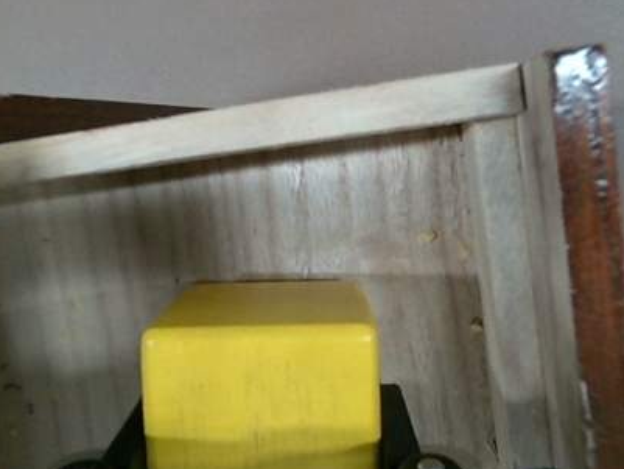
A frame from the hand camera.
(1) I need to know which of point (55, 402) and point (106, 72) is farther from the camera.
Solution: point (106, 72)
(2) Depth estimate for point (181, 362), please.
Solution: 13.2 cm
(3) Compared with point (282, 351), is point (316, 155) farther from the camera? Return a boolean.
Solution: true
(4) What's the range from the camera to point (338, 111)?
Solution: 12.2 cm
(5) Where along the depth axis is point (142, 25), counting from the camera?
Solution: 31.2 cm
